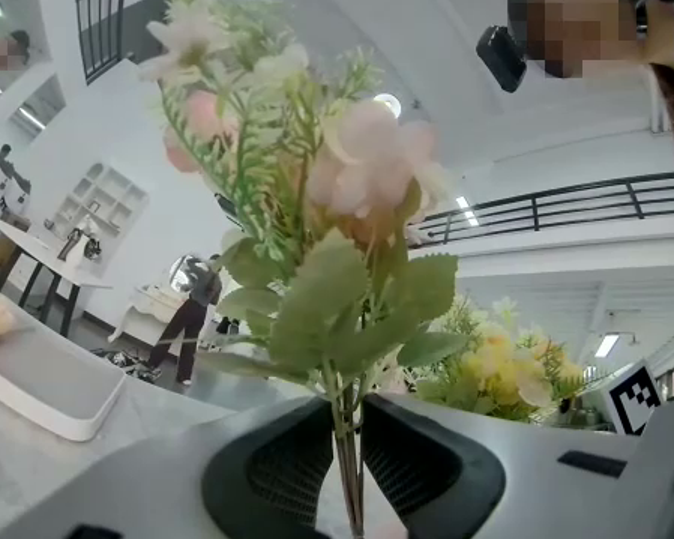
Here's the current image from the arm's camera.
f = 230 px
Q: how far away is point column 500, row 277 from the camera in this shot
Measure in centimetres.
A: 210.4 centimetres
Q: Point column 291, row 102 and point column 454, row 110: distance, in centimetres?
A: 474.2 centimetres
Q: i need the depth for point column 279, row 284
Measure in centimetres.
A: 11.4 centimetres
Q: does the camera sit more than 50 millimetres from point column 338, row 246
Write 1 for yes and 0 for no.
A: 1
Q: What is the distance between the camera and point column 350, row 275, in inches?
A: 3.6 inches
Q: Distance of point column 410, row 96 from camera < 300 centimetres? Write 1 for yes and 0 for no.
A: 0
